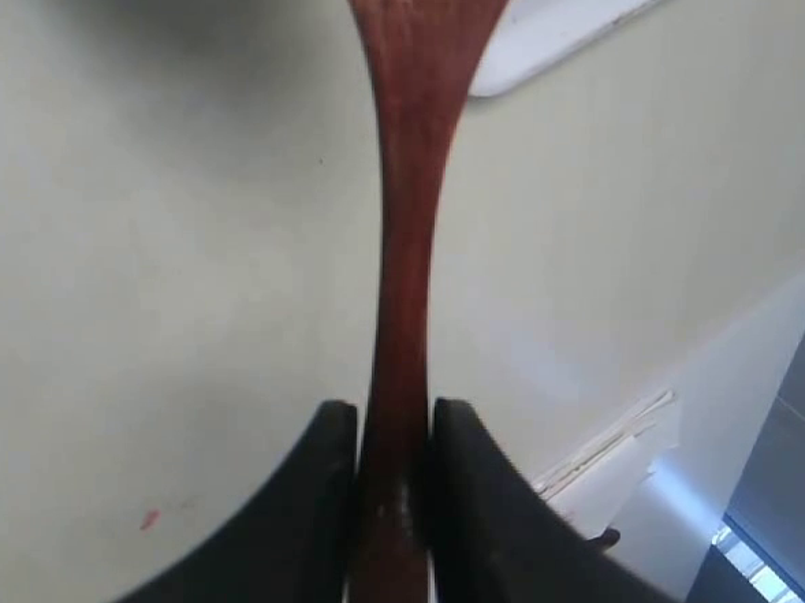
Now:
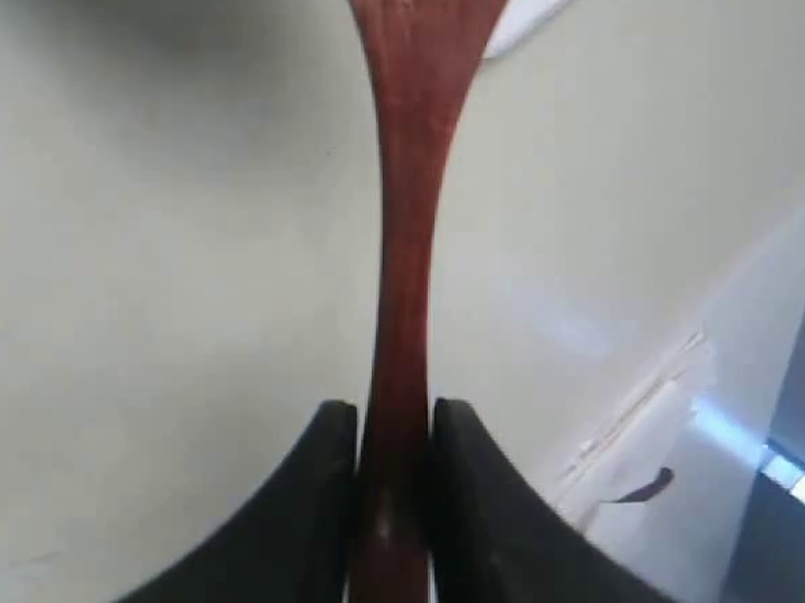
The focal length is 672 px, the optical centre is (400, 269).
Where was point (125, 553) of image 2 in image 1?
[71, 507]
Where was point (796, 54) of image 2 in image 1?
[787, 140]
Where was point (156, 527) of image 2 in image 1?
[105, 487]
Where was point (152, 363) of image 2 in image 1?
[126, 328]
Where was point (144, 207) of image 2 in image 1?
[141, 181]
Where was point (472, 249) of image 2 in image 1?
[447, 273]
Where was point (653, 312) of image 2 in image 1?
[621, 365]
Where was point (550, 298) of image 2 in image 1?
[518, 334]
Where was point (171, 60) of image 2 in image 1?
[187, 54]
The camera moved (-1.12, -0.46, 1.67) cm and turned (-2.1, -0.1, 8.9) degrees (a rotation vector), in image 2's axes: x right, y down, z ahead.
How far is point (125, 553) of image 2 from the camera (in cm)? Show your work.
In image 1: (71, 507)
Lens distortion: small
With the camera's turn undone = (71, 507) rotated by (2.1, 0.1, -8.9) degrees = (115, 527)
Parallax in y = 527 - 553 = -26 px
Pixels from centre = 527 - 269 = 258 px
Depth = (focal length × move down - pixels from centre × move ahead) / parallax = (672 × (-0.46) - 258 × 1.67) / (-26) = (-309.12 - 430.86) / (-26) = -739.98 / (-26) = 28.5 cm
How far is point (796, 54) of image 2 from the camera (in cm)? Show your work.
In image 1: (787, 140)
Lens distortion: small
With the camera's turn undone = (787, 140) rotated by (2.1, 0.1, -8.9) degrees = (765, 55)
Parallax in x = 765 - 796 = -31 px
Pixels from centre = 765 - 400 = 365 px
Depth = (focal length × move right - pixels from centre × move ahead) / parallax = (672 × (-1.12) - 365 × 1.67) / (-31) = (-752.64 - 609.55) / (-31) = -1362.19 / (-31) = 43.9 cm
